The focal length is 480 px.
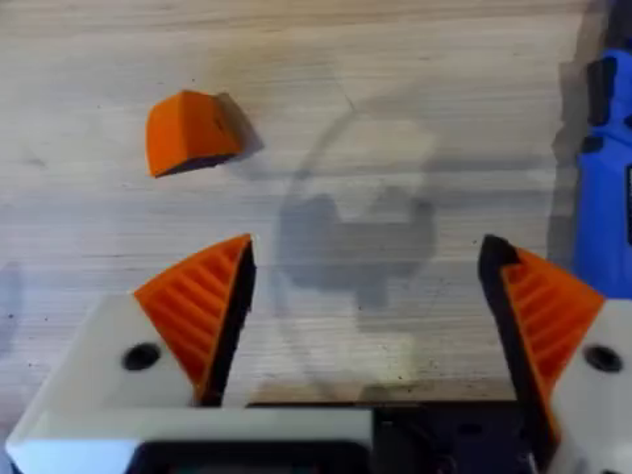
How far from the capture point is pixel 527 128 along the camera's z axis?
27.7 centimetres

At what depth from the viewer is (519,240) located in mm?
292

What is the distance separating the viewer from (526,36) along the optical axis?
0.267m

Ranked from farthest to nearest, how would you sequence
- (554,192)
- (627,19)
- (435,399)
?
(435,399) → (554,192) → (627,19)

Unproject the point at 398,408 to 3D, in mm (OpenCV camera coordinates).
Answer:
(55, 115, 319)

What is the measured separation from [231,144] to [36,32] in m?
0.139

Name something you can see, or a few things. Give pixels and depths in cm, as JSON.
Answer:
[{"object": "blue screwdriver", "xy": [631, 145], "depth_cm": 23.5}]

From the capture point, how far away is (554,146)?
0.910ft

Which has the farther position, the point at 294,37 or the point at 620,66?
the point at 294,37

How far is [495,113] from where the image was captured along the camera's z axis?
0.912ft

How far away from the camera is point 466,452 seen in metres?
0.308

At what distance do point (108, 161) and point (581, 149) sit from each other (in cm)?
28.5

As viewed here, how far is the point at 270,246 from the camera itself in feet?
1.032

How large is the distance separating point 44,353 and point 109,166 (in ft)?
0.465

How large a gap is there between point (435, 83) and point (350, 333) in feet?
0.549

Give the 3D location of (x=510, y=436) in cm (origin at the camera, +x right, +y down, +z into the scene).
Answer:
(12.6, 13.0, 30.4)

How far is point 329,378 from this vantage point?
32.8cm
